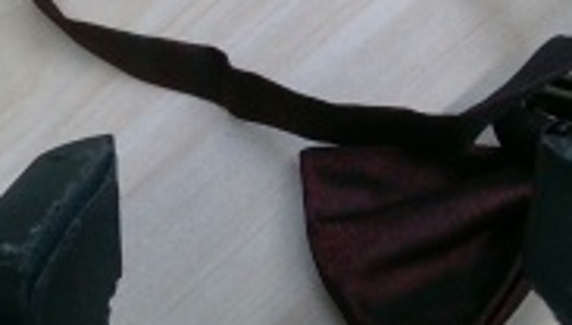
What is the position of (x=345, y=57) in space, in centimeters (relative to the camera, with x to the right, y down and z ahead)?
(1.5, -2.7, 17.4)

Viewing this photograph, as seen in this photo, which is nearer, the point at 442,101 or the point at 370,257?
the point at 370,257

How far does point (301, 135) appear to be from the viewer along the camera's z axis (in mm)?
161

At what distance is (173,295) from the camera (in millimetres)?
150

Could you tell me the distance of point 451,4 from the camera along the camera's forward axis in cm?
18.0

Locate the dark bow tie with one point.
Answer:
[479,220]

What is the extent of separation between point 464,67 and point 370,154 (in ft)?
0.13

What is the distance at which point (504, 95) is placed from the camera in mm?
135

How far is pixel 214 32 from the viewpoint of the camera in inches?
7.03

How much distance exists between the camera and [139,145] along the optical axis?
16.6 cm

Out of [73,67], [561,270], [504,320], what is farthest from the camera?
[73,67]

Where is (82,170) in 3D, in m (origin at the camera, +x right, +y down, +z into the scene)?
(-0.027, 0.001, 0.089)

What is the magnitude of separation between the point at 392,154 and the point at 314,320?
0.04 m

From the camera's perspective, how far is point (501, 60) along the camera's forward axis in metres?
0.17

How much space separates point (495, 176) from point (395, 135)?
2.3 cm

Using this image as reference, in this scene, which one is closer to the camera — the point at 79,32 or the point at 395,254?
the point at 395,254

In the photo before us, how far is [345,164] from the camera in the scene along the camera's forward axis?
0.505 ft

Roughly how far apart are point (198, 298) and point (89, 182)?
0.222 ft
